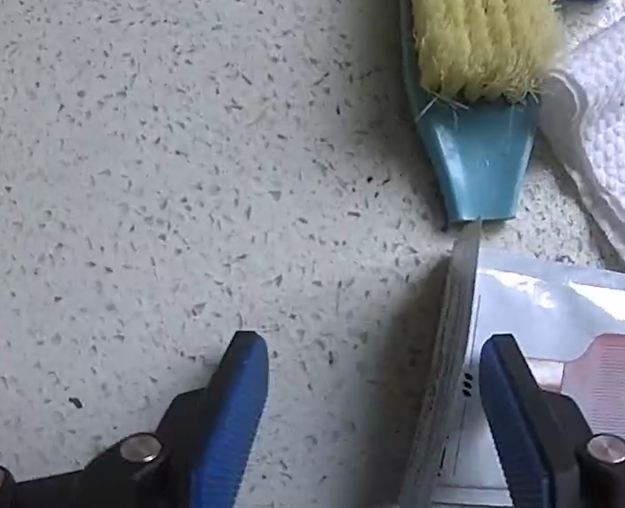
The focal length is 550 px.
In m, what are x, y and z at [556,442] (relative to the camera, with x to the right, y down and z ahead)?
(0.038, 0.031, 0.076)

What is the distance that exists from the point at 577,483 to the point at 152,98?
5.24 inches

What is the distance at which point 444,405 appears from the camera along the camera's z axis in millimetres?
116

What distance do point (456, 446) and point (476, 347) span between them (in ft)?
0.078

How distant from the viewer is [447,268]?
12.5 centimetres

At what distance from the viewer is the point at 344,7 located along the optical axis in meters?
0.142

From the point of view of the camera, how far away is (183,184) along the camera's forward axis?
0.438 feet

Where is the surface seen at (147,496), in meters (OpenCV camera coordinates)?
(-0.025, 0.036, 0.072)

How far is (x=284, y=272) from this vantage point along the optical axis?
12.7cm

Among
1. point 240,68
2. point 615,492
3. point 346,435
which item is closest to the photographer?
point 615,492

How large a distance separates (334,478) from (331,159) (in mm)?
76

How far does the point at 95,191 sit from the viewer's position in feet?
0.443

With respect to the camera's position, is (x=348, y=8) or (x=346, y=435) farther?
(x=348, y=8)

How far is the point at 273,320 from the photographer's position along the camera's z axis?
12.5cm

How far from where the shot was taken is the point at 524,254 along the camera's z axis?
12.4 centimetres

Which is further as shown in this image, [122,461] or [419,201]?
[419,201]

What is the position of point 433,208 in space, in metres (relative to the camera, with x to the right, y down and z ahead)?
(0.029, -0.011, 0.128)

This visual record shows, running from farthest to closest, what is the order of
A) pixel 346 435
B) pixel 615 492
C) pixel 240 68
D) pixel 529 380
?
pixel 240 68 > pixel 346 435 > pixel 529 380 > pixel 615 492

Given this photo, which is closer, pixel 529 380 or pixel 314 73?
pixel 529 380

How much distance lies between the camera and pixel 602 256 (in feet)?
0.401

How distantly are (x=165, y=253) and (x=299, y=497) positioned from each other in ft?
0.216

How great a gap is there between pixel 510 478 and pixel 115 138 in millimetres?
124
